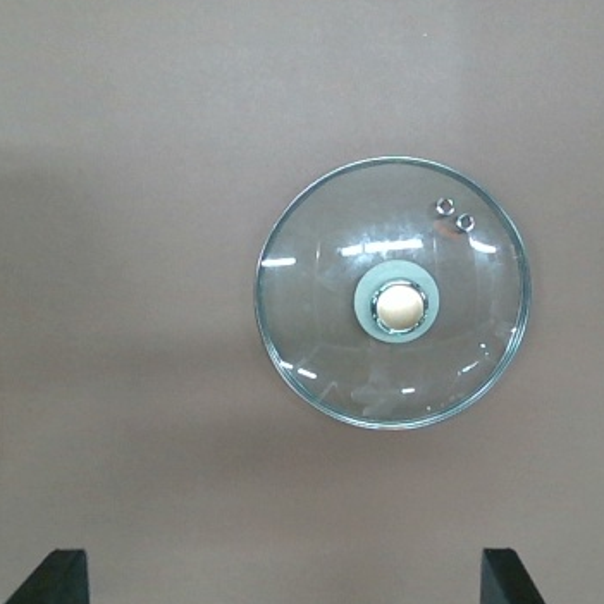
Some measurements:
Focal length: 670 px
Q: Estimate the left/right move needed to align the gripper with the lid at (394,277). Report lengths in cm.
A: The left/right displacement of the lid at (394,277) relative to the tool tip is 6.4 centimetres right.
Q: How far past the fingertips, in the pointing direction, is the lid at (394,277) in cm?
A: The approach depth from the fingertips to the lid at (394,277) is about 39.1 centimetres.
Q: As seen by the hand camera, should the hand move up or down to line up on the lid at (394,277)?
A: Per the wrist feed, pointing the jaws at the lid at (394,277) needs a move up.
